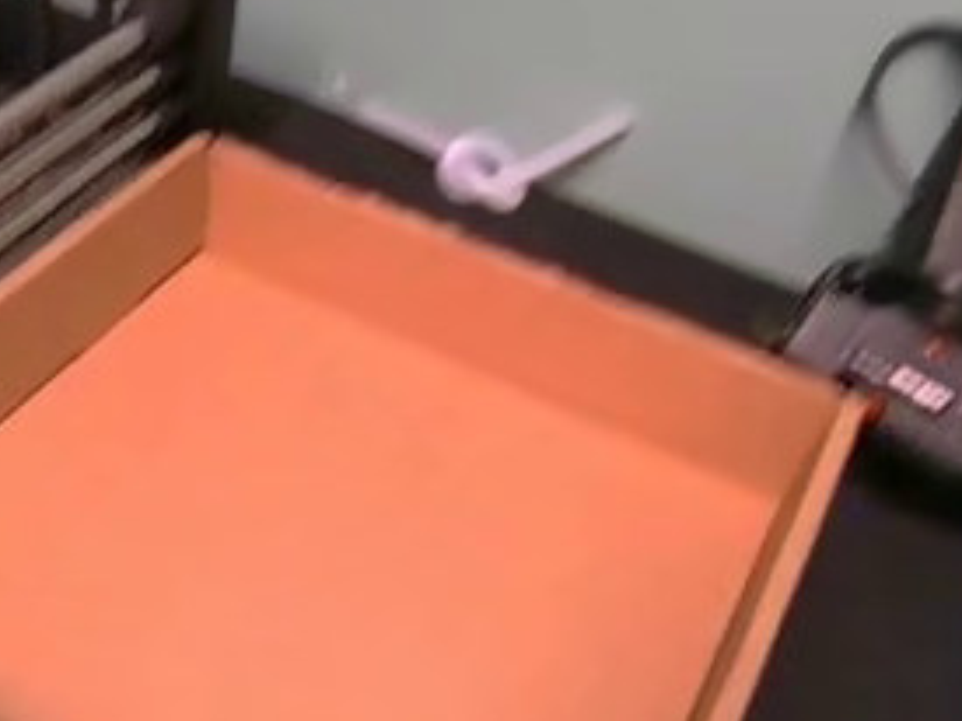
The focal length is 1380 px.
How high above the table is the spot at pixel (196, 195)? The spot at pixel (196, 195) is 0.026 m above the table.
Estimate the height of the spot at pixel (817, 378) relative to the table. Measured up from the table, the spot at pixel (817, 378) is at 0.030 m.
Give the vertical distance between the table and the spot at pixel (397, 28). Relative to the table, the height of the spot at pixel (397, 28) is 0.038 m.
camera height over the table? The lens's height over the table is 0.250 m.
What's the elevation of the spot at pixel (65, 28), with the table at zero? The spot at pixel (65, 28) is 0.046 m above the table.
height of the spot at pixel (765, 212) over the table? Measured up from the table, the spot at pixel (765, 212) is at 0.023 m.
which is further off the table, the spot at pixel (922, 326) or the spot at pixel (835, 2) Of the spot at pixel (922, 326) and the spot at pixel (835, 2), the spot at pixel (835, 2) is higher.
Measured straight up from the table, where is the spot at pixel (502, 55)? Measured up from the table, the spot at pixel (502, 55) is at 0.042 m.
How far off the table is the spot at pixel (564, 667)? The spot at pixel (564, 667) is 0.000 m above the table.
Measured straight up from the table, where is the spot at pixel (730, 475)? Measured up from the table, the spot at pixel (730, 475) is at 0.000 m.
